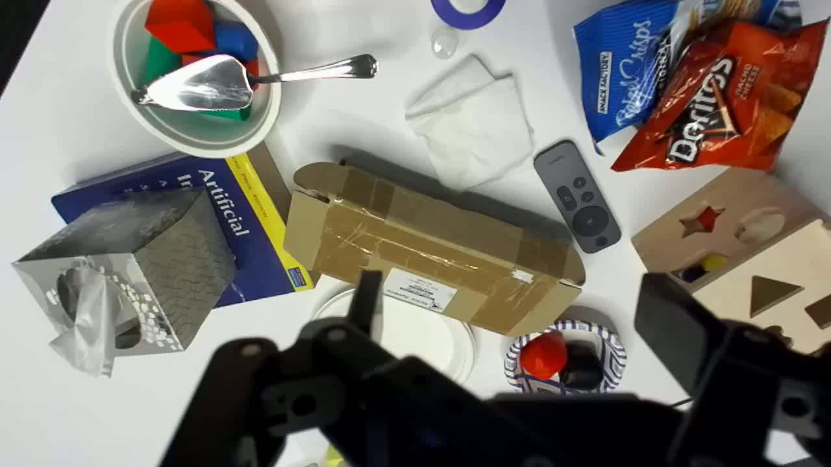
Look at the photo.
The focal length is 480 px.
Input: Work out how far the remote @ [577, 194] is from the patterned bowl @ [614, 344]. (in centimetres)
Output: 20.2 cm.
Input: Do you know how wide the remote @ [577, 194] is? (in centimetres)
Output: 4.6 cm.
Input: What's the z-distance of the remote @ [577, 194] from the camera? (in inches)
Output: 20.0 in.
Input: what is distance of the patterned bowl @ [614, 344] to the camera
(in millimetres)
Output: 580 mm.
